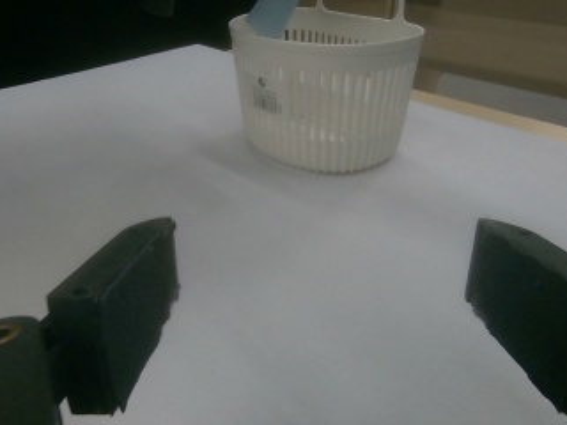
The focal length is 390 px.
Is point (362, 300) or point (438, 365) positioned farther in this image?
point (362, 300)

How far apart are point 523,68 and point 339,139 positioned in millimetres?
1530

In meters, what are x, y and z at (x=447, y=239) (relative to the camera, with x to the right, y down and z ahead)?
(0.108, 0.018, 0.251)

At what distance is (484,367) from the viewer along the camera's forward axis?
0.179 m

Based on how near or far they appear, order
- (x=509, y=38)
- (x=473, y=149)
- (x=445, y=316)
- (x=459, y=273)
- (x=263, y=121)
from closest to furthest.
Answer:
(x=445, y=316), (x=459, y=273), (x=263, y=121), (x=473, y=149), (x=509, y=38)

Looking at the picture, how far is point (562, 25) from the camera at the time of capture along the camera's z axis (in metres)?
1.304

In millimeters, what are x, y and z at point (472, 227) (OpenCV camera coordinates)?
(129, 10, 261)

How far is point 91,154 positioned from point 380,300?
278 millimetres

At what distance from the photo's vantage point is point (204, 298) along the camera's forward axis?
214 mm

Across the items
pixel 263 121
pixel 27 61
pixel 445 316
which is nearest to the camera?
pixel 445 316

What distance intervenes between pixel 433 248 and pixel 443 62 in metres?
1.670

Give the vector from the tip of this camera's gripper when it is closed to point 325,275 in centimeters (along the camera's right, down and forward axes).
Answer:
(1.4, 3.1, 11.5)

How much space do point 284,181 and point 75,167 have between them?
179 millimetres

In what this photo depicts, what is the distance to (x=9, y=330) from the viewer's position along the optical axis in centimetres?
6.1

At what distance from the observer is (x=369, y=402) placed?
16.7 cm

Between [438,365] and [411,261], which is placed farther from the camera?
[411,261]

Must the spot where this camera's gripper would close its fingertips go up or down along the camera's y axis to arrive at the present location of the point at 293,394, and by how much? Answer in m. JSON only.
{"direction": "down", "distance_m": 0.074}

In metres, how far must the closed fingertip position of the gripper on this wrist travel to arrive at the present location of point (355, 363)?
0.098

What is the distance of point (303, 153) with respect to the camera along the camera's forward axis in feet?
1.016

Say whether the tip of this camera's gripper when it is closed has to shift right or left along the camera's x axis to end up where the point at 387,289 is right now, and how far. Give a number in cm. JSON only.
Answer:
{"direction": "right", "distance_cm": 4.9}

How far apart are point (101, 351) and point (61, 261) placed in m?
0.205

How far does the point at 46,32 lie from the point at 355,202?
0.573 m

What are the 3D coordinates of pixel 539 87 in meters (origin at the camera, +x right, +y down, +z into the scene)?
(0.975, -0.476, 1.443)

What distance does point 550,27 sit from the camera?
1332 mm

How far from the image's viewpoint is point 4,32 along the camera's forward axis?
0.548 metres

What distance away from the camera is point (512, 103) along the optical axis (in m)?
1.534

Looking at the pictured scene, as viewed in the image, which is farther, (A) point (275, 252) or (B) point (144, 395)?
(A) point (275, 252)
